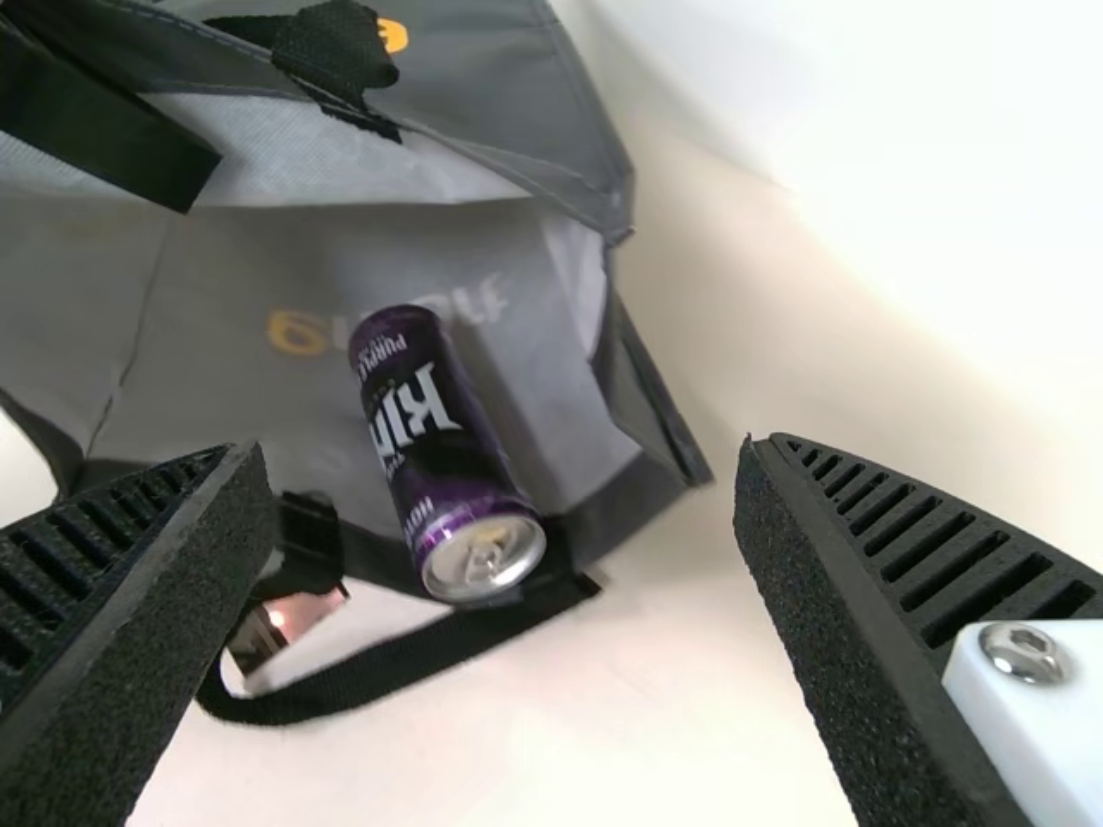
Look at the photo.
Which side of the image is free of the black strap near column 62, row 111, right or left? right
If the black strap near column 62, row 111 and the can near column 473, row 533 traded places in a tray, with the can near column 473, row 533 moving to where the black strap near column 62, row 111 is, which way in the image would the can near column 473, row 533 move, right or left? left
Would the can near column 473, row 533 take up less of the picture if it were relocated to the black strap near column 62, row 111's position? no
